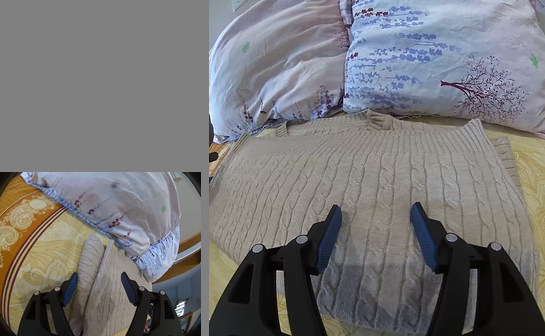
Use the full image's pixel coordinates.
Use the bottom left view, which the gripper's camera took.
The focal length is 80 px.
Operator: what depth is the yellow patterned bedspread seen at column 50, row 254 at
(in inches)
Robot: about 3.9 in
Operator: distance from camera to the folded sleeve seen at column 89, row 260 (inches)?
Robot: about 5.0 in
Operator: I need the actual distance from the yellow patterned bedspread seen at column 50, row 254 to the surface at column 82, row 235, not the on-screen one. (in inches)
Robot: about 3.3 in
Operator: Who's closer to the camera, the surface at column 83, row 190 or the surface at column 91, row 202?
Robot: the surface at column 83, row 190
Operator: Which is closer to the camera if you compare the surface at column 95, row 284 and the surface at column 82, row 235?
Robot: the surface at column 95, row 284
Operator: Say the depth of the surface at column 102, row 246. (in inches)
Robot: about 6.1 in
Operator: Ranking the surface at column 55, row 281 and the surface at column 79, row 271 by distance from the camera, which comes out farther?
Robot: the surface at column 79, row 271
